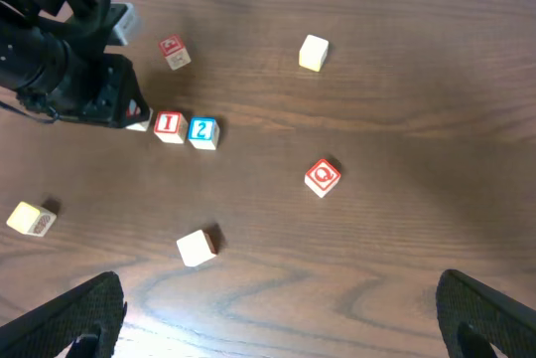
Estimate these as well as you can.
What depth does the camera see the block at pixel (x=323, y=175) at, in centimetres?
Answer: Estimated at 37.3 cm.
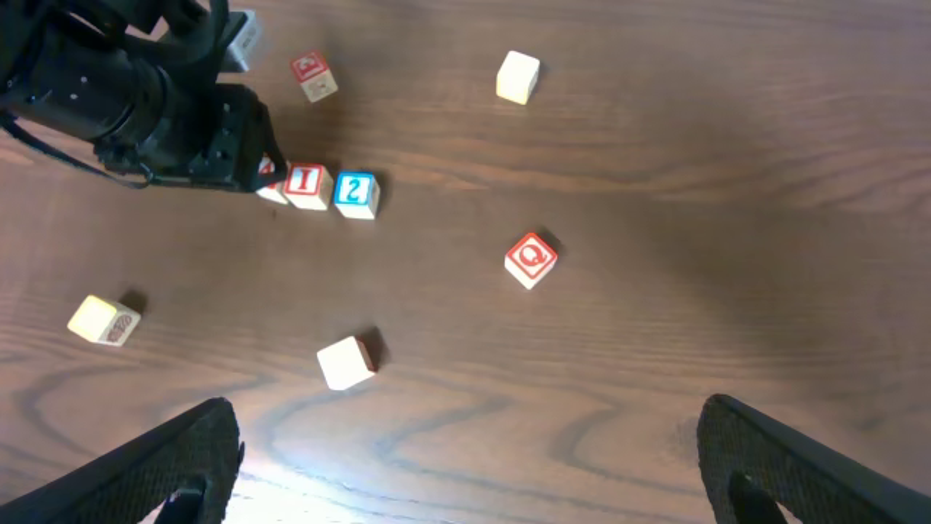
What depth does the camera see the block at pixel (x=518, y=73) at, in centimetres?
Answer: Estimated at 42.1 cm.
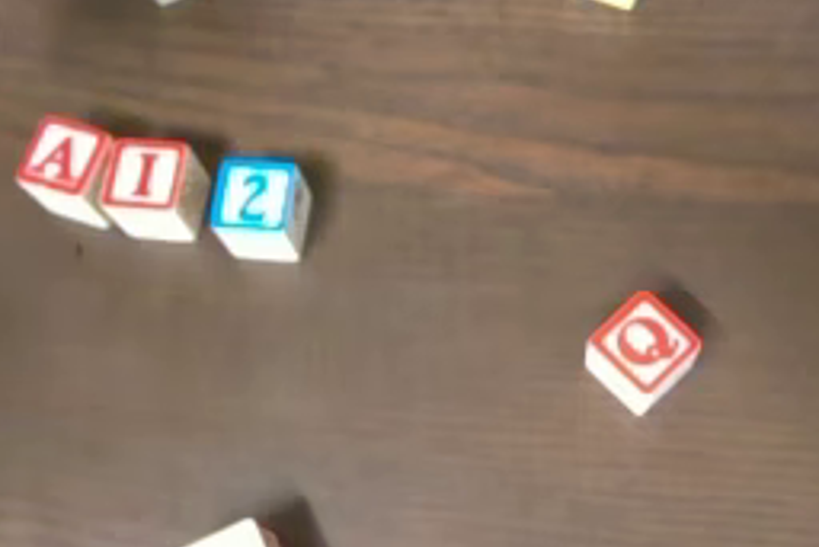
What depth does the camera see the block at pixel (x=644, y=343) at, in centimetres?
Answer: Estimated at 37.3 cm.
